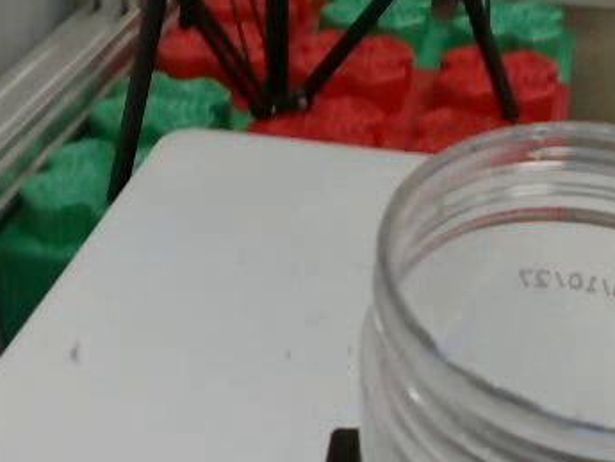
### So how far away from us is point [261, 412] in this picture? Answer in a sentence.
Its depth is about 59.4 centimetres.

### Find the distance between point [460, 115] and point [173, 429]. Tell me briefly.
56.4 centimetres or so.

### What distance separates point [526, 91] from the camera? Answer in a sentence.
Point [526, 91] sits about 111.4 centimetres away.

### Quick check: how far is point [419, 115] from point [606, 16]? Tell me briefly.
Straight line: 182.2 centimetres.

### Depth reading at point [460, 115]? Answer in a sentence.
I'd estimate 105.2 centimetres.

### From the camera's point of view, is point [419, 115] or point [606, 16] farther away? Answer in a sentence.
Point [606, 16] is the more distant one.

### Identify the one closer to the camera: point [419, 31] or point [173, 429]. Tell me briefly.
Going with point [173, 429].

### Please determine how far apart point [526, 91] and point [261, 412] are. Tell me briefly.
About 62.6 centimetres apart.

